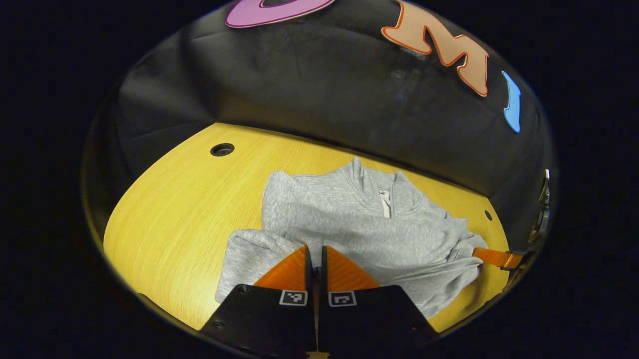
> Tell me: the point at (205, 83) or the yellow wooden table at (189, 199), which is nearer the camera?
The yellow wooden table at (189, 199).
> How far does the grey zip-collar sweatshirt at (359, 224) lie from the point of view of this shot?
20.1cm.
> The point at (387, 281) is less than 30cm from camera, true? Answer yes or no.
Yes.
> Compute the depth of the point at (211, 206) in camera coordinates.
17.9cm.
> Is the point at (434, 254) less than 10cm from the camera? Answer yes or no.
No.
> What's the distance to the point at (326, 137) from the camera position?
34.8cm.
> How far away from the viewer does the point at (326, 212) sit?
20.7cm.
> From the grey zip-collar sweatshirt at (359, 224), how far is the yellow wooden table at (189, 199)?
24.5cm.
